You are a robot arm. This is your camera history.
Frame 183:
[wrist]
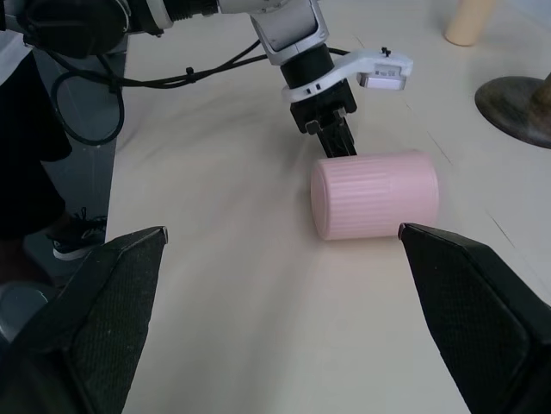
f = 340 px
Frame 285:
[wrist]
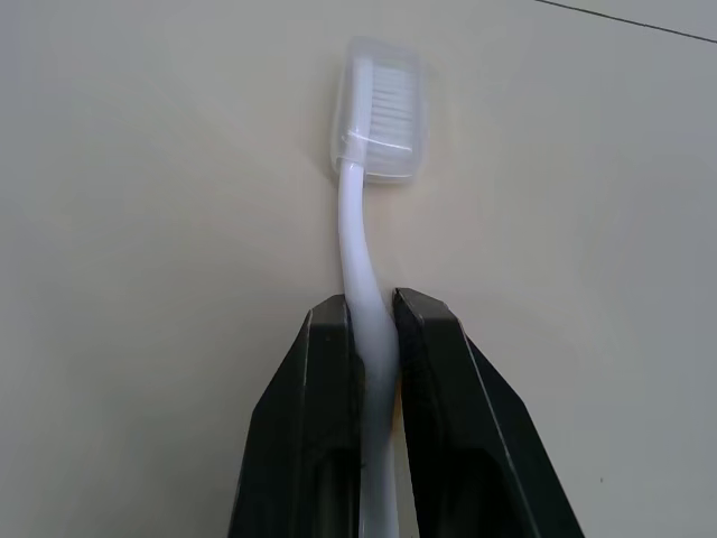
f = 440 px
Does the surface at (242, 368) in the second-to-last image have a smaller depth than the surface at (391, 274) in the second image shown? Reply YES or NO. NO
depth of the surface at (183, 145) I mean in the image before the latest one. 40.1cm
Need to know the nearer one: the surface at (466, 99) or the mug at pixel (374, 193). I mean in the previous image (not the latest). the mug at pixel (374, 193)
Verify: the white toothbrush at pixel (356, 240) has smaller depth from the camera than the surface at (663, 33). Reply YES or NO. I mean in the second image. YES
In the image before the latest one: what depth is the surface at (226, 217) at 33.8cm
